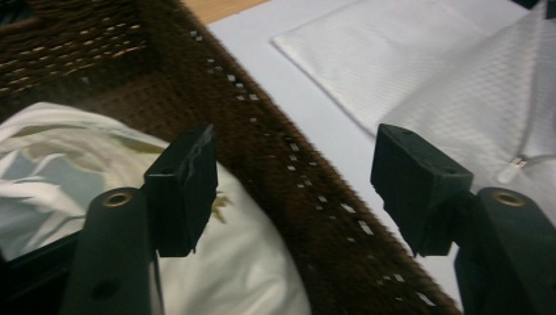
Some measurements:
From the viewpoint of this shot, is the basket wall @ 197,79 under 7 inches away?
no
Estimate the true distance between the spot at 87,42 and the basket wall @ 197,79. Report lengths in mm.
About 141 millimetres.
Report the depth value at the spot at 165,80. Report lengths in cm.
It's about 30.9 centimetres away.
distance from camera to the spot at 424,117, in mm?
The depth is 289 millimetres.
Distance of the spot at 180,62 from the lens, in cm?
It's roughly 25.3 centimetres from the lens.
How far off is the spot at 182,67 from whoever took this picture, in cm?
Its depth is about 25.3 centimetres.
